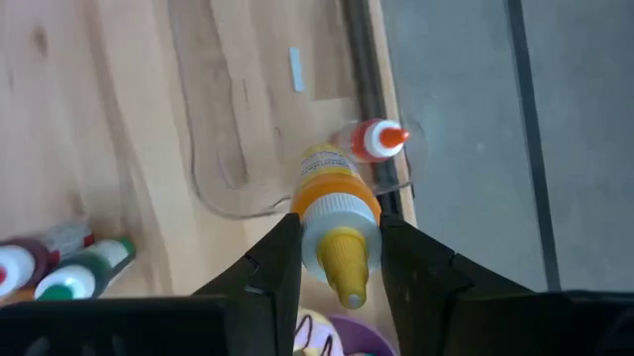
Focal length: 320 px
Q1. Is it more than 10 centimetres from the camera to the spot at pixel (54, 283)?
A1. yep

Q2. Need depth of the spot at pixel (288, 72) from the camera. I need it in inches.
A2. 13 inches

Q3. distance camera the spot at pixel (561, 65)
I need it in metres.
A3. 1.43 metres

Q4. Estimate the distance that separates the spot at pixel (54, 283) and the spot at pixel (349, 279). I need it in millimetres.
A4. 204 millimetres

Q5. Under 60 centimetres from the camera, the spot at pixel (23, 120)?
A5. yep

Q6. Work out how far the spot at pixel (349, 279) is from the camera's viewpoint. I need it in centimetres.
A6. 9 centimetres

